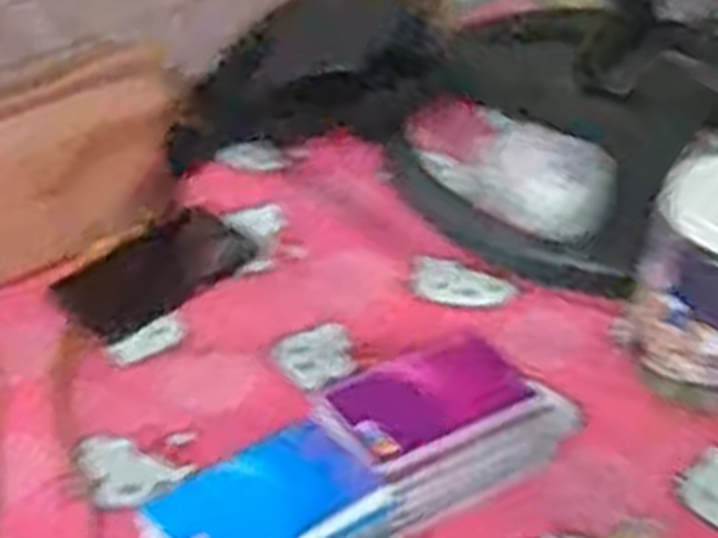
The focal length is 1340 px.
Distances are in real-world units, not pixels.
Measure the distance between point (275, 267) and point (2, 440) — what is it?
0.866ft

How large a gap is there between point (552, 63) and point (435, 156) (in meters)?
0.28

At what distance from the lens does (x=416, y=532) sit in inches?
33.72

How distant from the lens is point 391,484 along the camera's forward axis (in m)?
0.82

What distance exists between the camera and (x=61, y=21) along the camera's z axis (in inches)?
44.57

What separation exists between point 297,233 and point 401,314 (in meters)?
0.11

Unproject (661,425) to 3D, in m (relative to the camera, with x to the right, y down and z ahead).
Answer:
(0.211, 0.109, 0.948)

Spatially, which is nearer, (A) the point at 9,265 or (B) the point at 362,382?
(B) the point at 362,382

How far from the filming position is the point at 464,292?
3.406 ft

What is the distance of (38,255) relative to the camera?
3.287 feet

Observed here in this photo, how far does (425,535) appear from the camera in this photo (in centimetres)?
85.4

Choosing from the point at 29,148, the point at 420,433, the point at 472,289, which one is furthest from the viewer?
the point at 472,289

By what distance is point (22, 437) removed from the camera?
89.8cm

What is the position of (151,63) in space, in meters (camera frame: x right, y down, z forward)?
(-0.157, -0.156, 1.013)

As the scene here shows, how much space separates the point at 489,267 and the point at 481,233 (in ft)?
0.12

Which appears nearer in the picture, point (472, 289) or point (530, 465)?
point (530, 465)

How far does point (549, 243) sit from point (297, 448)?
0.33 m

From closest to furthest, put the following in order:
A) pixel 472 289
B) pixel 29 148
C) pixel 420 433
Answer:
pixel 420 433, pixel 29 148, pixel 472 289

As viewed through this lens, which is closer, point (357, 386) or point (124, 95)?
point (357, 386)

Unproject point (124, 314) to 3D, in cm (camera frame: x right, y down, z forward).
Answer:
(-17.6, 3.4, 100.1)

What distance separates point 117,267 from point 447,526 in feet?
1.14

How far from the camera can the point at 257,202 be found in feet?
3.59

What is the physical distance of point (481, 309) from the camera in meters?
1.03
